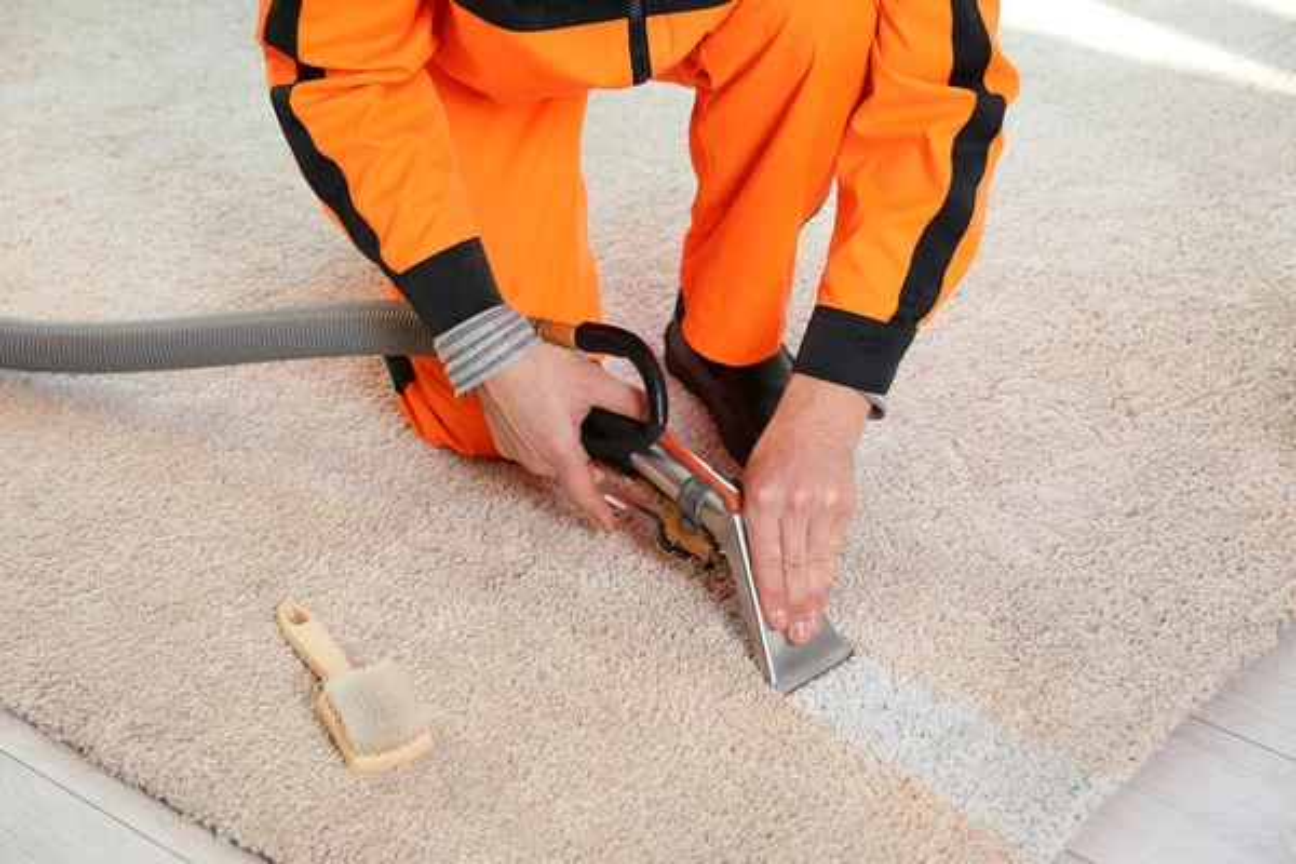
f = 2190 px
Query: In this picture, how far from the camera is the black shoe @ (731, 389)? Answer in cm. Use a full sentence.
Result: Measured from the camera, the black shoe @ (731, 389) is 198.3 centimeters away.
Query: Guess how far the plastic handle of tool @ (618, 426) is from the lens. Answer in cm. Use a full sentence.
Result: Measured from the camera, the plastic handle of tool @ (618, 426) is 178.5 centimeters away.
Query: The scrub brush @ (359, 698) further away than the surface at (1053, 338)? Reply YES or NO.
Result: NO.
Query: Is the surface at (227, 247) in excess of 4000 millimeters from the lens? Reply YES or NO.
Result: NO.
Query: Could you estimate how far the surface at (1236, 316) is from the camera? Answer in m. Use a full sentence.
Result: The surface at (1236, 316) is at a depth of 2.174 meters.
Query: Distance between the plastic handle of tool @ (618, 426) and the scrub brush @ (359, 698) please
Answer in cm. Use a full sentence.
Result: A straight line from the plastic handle of tool @ (618, 426) to the scrub brush @ (359, 698) would be 30.4 centimeters long.
